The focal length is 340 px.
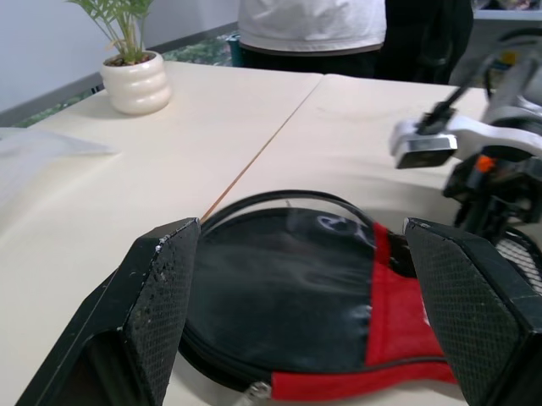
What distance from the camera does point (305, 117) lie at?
0.490 meters

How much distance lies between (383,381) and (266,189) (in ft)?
0.707

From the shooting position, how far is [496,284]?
0.063m

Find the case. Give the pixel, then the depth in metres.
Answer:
(288, 288), 0.237 metres

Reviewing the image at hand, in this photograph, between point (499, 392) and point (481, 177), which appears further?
point (481, 177)

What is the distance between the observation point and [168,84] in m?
0.553

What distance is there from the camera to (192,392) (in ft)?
0.633

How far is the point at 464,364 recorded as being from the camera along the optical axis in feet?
0.234

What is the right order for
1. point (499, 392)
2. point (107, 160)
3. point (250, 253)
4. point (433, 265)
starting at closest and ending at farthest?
point (499, 392) → point (433, 265) → point (250, 253) → point (107, 160)

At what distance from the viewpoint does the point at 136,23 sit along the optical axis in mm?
512

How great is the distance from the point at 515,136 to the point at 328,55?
696 mm

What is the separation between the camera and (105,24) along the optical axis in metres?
0.472

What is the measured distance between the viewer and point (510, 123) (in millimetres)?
232

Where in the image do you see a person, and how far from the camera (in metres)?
[313, 25], 0.803 metres

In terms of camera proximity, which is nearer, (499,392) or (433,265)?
(499,392)

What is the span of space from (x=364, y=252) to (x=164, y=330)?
0.209m

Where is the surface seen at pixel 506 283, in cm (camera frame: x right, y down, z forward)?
(4.5, 1.5, 6.3)

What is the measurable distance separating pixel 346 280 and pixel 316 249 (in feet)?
0.119

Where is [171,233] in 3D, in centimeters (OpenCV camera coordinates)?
(-2.4, 0.7, 8.0)
